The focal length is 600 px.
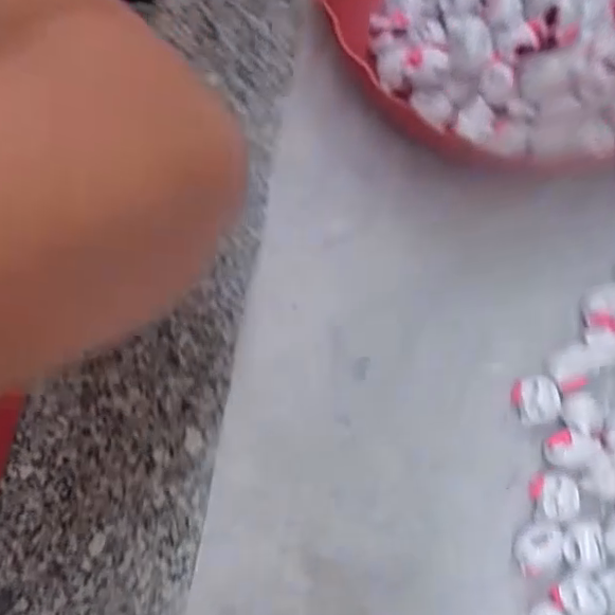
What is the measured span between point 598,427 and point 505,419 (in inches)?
1.95

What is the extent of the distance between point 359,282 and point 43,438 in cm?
18.8

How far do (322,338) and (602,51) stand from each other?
0.233m

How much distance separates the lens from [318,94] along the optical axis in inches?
15.12

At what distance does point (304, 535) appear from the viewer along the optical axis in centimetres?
29.6

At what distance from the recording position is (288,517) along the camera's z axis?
0.300m

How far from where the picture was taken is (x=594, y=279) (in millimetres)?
344

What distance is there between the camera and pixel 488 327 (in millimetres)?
334

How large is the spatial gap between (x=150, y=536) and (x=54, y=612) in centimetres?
5.7

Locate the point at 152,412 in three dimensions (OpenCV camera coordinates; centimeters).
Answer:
(-8.1, 5.7, 31.1)

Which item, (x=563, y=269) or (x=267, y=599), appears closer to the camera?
(x=267, y=599)

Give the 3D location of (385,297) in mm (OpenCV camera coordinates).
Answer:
(44, -3, 338)

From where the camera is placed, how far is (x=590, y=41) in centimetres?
36.3

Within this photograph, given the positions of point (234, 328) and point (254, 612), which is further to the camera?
point (234, 328)

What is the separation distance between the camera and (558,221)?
0.356 meters

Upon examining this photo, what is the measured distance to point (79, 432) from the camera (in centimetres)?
30.5

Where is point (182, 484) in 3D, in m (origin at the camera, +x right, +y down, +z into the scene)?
(-0.064, 0.093, 0.299)

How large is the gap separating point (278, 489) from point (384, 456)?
5.9 centimetres

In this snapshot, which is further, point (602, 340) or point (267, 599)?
point (602, 340)

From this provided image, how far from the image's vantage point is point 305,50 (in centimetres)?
39.7

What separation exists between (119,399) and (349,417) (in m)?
0.123
